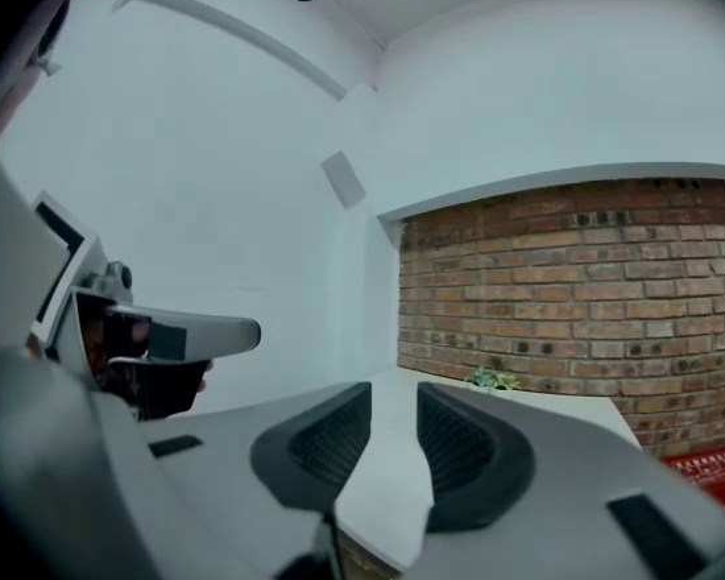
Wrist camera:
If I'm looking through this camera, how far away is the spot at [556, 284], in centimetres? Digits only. 44.1
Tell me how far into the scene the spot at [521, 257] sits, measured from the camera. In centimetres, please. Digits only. 52.8
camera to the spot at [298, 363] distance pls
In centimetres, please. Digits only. 71.8
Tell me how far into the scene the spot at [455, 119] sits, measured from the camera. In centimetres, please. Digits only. 56.3
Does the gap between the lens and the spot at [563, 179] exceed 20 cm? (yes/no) yes
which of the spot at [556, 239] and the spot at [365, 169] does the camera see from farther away spot at [365, 169]
